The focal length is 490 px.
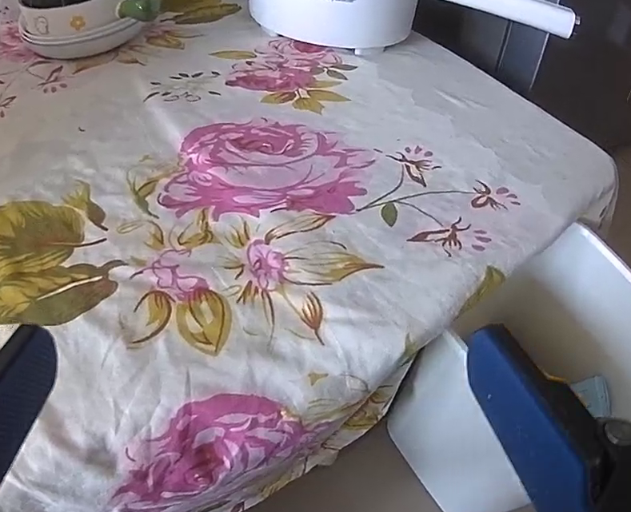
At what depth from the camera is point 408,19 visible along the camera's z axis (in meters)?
0.549

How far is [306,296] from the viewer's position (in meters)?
0.314

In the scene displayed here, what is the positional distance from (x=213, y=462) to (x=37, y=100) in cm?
39.2

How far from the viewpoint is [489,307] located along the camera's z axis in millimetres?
585

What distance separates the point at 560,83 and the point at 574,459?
74.0cm

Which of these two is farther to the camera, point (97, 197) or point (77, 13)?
point (77, 13)

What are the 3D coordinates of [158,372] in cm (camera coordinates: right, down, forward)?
(-8.8, 6.9, 26.7)

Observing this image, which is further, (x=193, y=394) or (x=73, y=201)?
(x=73, y=201)

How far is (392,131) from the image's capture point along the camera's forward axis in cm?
44.7

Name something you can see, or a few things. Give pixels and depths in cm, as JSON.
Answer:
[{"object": "floral tablecloth", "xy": [202, 184], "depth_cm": 37.7}]

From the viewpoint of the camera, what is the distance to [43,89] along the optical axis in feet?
1.438

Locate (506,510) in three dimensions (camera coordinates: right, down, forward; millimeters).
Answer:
(219, 291, 471)

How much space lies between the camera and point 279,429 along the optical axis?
27.7cm

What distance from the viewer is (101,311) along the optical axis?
28.9 centimetres

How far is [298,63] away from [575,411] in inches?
19.89

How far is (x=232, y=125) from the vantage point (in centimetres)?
42.5

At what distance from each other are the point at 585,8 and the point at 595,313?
428 millimetres

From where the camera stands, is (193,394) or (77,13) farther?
(77,13)
